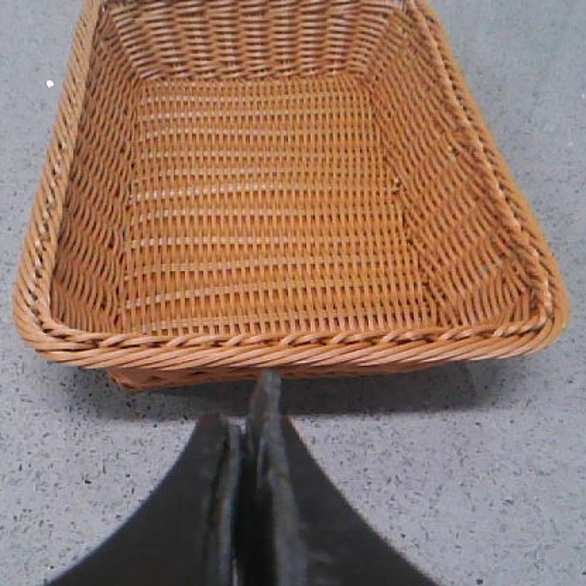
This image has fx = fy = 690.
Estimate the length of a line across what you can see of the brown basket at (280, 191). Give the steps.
True span ≈ 24.2 cm
Edge pixels: (38, 194), (520, 194)
Apparent span = 520 − 38 = 482 px
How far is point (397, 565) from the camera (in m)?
0.074
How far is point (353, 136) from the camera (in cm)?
47.7
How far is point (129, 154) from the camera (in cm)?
45.5
